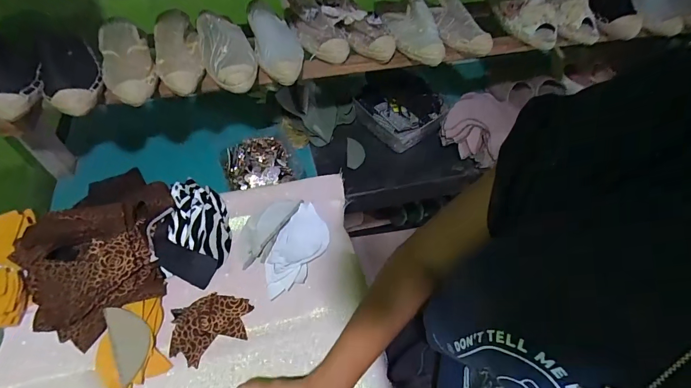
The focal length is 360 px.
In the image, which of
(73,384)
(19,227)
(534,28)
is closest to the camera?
(73,384)

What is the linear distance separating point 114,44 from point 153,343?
1.534 feet

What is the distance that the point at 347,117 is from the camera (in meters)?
0.872

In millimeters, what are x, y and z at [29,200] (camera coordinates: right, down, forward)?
(-614, 13, 706)

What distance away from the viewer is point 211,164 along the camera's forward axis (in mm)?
818

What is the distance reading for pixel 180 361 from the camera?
478 millimetres

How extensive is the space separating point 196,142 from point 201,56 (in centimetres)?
24.8

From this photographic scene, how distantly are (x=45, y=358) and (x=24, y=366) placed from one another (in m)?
0.023

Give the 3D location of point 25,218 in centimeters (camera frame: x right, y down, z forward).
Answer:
(-47.8, 3.6, 54.3)

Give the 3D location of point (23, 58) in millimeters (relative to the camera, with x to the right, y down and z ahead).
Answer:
(-486, -205, 549)

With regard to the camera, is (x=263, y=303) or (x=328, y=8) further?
(x=328, y=8)

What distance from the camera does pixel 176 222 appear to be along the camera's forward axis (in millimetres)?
561

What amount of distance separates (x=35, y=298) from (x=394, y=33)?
70.1cm

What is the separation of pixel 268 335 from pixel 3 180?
588 mm

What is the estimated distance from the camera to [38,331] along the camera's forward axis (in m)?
0.486

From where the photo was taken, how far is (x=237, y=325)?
51.1 cm

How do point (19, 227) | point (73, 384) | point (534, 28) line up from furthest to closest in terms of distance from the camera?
point (534, 28)
point (19, 227)
point (73, 384)

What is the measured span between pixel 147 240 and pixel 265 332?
0.733ft

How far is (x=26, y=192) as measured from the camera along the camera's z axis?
703 millimetres

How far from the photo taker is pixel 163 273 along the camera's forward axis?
1.753 ft

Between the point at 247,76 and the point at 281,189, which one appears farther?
the point at 281,189

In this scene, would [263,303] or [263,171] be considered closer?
[263,303]

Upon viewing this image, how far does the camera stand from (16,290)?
49.8 cm
